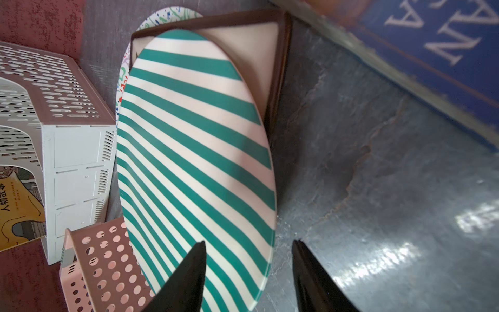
Question: Compute the displacement from the fingertips to the blue hardback book at [431, 40] in the end-effector frame.
A: 78 mm to the right; 94 mm down; 24 mm forward
B: 78 mm to the left; 94 mm up; 24 mm forward
C: 78 mm to the left; 94 mm down; 24 mm forward
D: 78 mm to the right; 94 mm up; 24 mm forward
Answer: D

Question: Tell me whether the hand should shift up or down, as the wrist camera sees it, to point at the round green-and-white striped plate at [194, 151].
A: up
B: down
Answer: A

Question: Should the TCP slide left or right to align with the round green-and-white striped plate at [194, 151]?
A: left
B: right
Answer: A

Question: How far does the hand need to go straight ahead to be even with the round green-and-white striped plate at [194, 151]?
A: 127 mm
B: 65 mm
C: 34 mm
D: 248 mm
Answer: B

